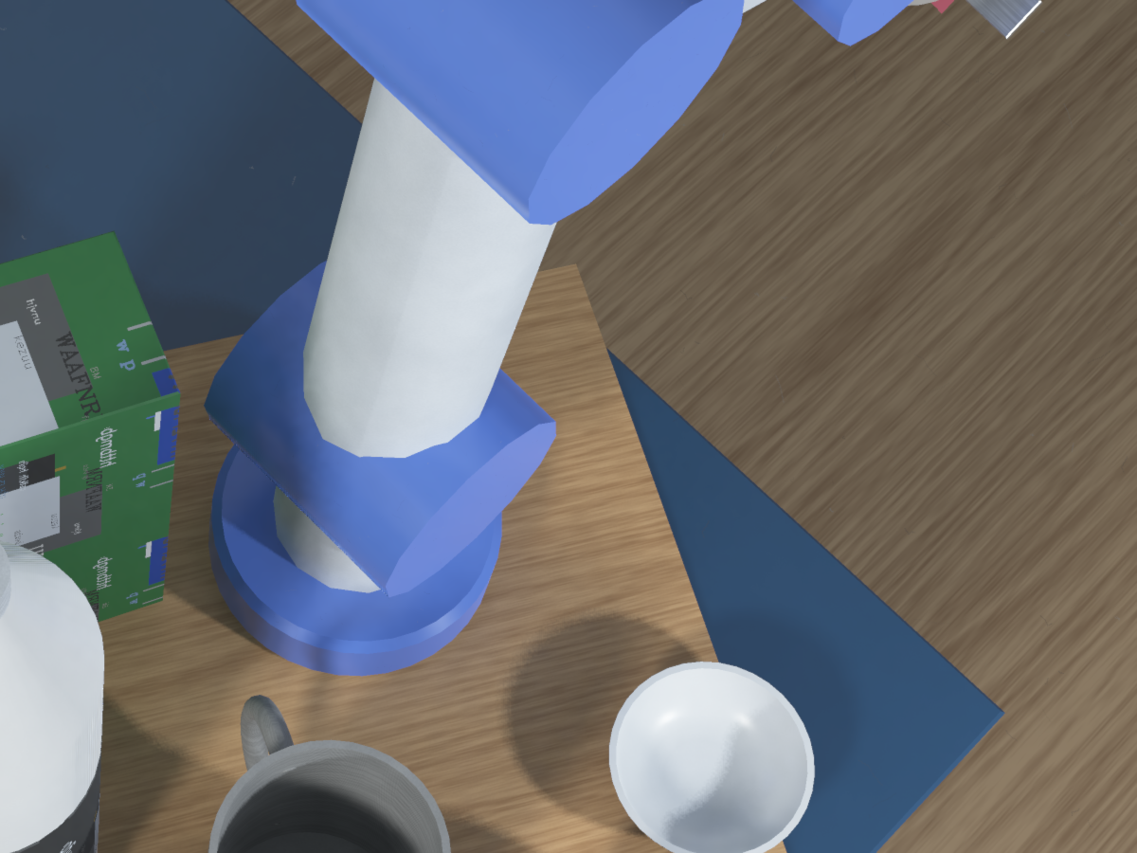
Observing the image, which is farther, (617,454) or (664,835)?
(617,454)

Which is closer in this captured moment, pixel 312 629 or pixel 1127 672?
pixel 312 629

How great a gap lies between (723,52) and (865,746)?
1.411 feet

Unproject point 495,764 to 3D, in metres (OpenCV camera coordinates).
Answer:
(-0.031, 0.143, 1.151)

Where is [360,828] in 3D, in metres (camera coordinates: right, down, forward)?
(-0.084, 0.163, 1.102)

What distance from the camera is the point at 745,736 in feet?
3.833

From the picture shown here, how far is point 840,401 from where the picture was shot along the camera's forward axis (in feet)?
6.764

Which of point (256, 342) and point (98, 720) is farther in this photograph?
point (256, 342)

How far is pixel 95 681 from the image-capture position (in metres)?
0.891

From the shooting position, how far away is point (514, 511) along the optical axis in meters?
1.202

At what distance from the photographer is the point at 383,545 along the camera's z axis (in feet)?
3.369

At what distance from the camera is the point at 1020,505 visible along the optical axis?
2.049 m

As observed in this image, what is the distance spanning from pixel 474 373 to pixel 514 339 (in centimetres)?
26.5

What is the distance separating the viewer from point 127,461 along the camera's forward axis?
3.312 feet

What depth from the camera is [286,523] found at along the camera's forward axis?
1.119 m

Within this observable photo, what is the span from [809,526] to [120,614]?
0.937m

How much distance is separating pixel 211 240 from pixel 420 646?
8.85 inches
